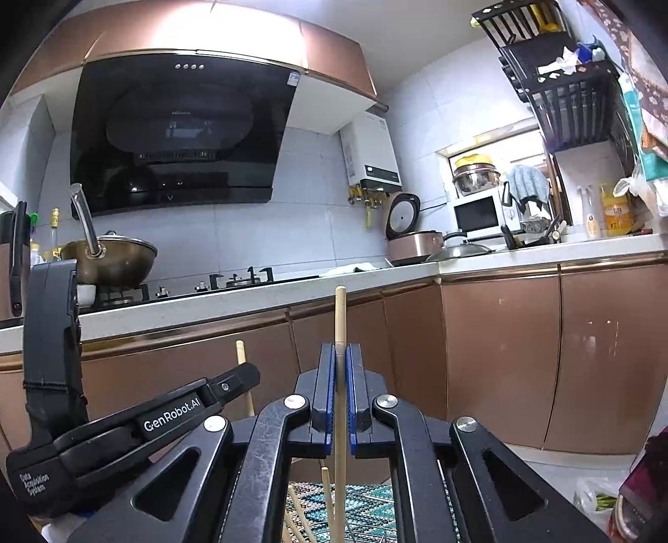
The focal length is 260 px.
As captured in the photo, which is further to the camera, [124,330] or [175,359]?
[175,359]

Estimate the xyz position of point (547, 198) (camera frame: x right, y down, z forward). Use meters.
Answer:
(0.889, -0.368, 0.791)

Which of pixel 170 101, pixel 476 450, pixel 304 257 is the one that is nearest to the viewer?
pixel 476 450

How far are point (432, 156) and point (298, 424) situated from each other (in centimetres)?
167.4

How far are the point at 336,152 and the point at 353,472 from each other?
1.536 metres

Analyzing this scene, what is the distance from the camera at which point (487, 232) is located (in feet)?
3.833

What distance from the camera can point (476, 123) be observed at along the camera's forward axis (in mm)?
1122

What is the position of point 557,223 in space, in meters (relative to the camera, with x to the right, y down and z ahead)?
(0.944, -0.264, 0.797)

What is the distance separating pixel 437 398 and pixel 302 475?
0.596m

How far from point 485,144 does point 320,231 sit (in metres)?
1.124

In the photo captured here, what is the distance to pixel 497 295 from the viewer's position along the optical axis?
72.2 cm

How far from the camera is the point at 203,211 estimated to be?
3.063ft

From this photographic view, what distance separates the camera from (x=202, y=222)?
93.0 cm

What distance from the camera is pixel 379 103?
150.8 centimetres

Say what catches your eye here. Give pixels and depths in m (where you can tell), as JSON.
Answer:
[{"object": "range hood", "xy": [175, 134], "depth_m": 0.625}, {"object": "microwave", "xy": [480, 215], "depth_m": 1.188}, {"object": "wok", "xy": [110, 259]}]

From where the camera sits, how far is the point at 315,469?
0.531m

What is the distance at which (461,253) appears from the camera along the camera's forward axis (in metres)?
0.887

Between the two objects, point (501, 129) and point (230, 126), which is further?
point (501, 129)
